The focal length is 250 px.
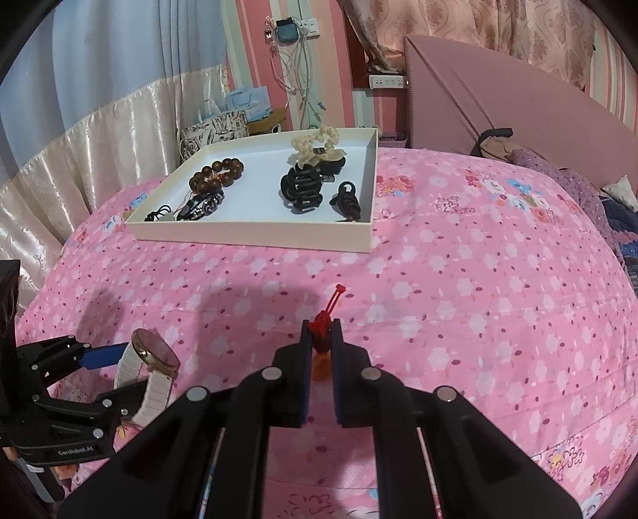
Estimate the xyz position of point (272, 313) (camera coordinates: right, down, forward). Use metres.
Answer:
(-0.037, 0.040, 0.186)

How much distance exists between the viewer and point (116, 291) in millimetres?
225

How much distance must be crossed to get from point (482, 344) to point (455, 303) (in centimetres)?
3.9

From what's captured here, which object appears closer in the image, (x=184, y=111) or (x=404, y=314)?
(x=404, y=314)

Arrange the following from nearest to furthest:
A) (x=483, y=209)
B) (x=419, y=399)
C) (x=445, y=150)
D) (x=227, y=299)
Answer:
(x=419, y=399), (x=227, y=299), (x=483, y=209), (x=445, y=150)

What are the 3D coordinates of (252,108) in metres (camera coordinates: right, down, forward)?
(-0.273, -0.623, 0.834)

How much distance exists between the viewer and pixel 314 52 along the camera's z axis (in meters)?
0.757

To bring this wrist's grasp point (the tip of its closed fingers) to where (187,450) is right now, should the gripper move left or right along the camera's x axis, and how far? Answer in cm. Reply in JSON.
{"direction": "left", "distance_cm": 3.4}

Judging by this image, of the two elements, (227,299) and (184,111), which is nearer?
(227,299)

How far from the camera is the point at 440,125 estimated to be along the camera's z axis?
794 millimetres

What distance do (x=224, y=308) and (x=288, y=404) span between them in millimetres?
145

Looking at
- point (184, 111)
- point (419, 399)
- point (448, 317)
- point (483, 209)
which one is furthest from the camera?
point (184, 111)

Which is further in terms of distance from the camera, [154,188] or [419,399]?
[154,188]

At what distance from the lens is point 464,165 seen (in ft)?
0.967

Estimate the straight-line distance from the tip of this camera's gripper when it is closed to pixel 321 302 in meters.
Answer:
0.057

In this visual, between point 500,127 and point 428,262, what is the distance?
1.039 metres

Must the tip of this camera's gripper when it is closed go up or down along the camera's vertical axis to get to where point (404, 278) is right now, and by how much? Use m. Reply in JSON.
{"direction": "up", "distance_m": 0.023}

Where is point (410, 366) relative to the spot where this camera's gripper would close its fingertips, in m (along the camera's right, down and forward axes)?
(0.058, 0.031, 0.012)

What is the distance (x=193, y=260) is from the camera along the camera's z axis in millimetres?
242

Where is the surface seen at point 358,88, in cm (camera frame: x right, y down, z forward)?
(16.9, -75.3, 86.4)

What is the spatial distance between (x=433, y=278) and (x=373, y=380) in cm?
13.6

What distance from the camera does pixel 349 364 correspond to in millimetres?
85

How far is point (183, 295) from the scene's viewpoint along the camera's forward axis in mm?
208

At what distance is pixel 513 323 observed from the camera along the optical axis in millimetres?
140

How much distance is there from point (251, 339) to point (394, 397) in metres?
0.132

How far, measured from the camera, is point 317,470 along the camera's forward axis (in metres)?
0.104

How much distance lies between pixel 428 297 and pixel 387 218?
0.101m
